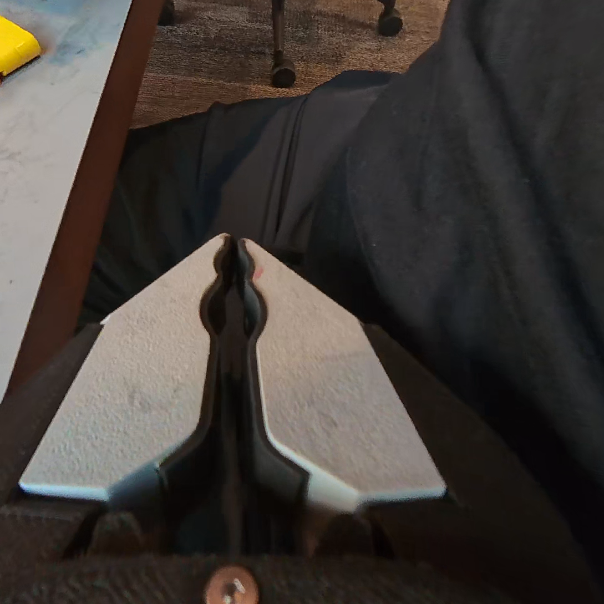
Pick the nearer of the spot at (x=26, y=344) and the spot at (x=343, y=136).
Answer: The spot at (x=26, y=344)
Which of these two is further from the camera: the spot at (x=323, y=457), the spot at (x=384, y=300)?
Answer: The spot at (x=384, y=300)
Is the camera more than 30 cm away from the spot at (x=471, y=47)?
Answer: No
Which sits further from the lens, the spot at (x=234, y=127) or the spot at (x=190, y=289)?
Answer: The spot at (x=234, y=127)
